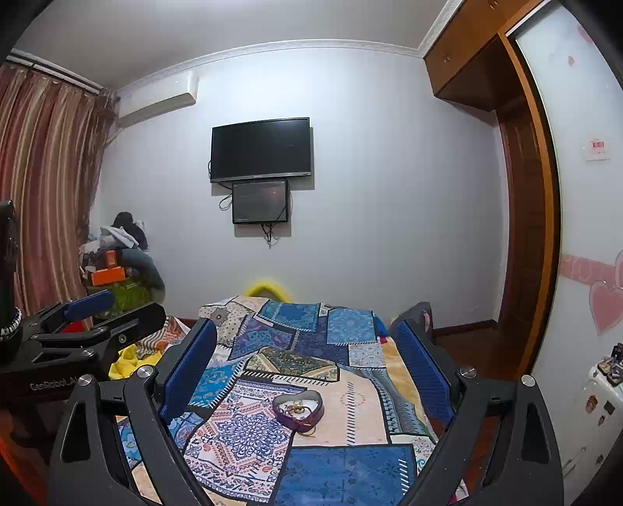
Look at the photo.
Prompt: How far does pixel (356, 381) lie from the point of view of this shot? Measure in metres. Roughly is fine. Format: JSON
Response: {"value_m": 0.5}

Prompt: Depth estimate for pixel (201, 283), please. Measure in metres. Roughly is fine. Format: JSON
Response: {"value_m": 1.8}

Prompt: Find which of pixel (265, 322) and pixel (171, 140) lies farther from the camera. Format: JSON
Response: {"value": "pixel (171, 140)"}

